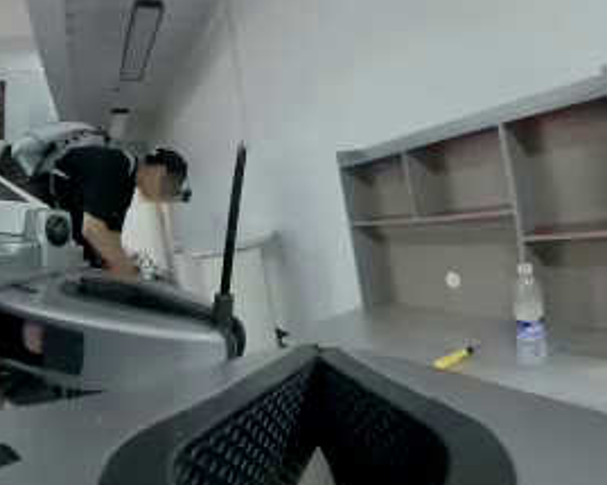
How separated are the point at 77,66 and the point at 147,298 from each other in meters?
3.546

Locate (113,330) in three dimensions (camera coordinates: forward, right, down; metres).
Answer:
(0.119, -0.069, 0.034)

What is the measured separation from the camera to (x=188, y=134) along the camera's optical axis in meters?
3.057

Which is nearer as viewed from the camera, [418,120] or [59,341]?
[59,341]

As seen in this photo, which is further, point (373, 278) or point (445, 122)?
point (373, 278)

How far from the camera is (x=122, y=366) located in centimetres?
12.0

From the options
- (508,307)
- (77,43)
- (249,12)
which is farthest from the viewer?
(77,43)

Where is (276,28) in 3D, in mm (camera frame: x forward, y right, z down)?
(1526, -152, -1091)

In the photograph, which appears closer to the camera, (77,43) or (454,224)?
(454,224)

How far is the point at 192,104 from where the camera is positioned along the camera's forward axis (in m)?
2.817

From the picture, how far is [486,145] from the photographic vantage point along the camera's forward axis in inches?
32.32

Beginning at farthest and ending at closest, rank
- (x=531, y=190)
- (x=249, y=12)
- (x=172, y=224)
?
(x=172, y=224)
(x=249, y=12)
(x=531, y=190)

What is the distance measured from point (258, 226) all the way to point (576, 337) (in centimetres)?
171.6

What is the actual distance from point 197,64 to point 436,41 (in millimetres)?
2368

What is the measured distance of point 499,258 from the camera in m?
0.883

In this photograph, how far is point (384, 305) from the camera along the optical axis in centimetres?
127.3

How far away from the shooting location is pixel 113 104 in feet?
11.676

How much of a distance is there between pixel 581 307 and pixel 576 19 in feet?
2.298

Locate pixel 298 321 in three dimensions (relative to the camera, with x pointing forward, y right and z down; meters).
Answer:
(1.906, -0.026, 0.438)

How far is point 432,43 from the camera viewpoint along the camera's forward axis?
0.867 meters

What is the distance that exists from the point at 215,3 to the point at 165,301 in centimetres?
269.5

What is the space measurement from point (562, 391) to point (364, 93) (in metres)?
1.070

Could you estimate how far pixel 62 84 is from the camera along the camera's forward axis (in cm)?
260.3
